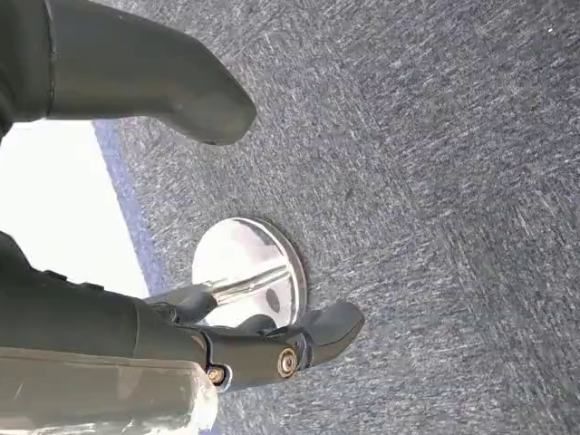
Between pixel x=352, y=147 and pixel x=532, y=119, the object deeper in the scene is pixel x=352, y=147.
The camera sees pixel x=557, y=43 at a depth of 56.0cm.
Seen from the camera, of pixel x=466, y=296 and pixel x=331, y=384 the further one is pixel x=331, y=384.
In the depth comparison of pixel x=155, y=210 and pixel x=228, y=177, the closer one is pixel x=228, y=177.
